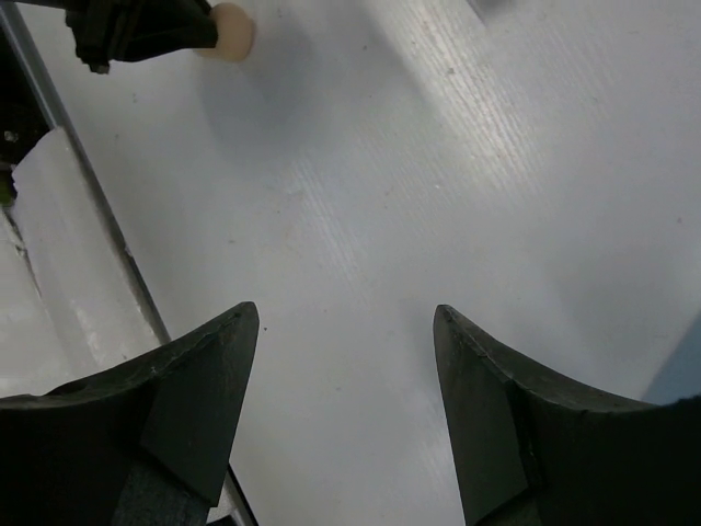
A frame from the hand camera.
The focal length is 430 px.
gripper approach offset of the sponge at (234, 24) (m):
0.248
end effector lateral offset to the sponge at (234, 24) (m; positive means left):
0.087
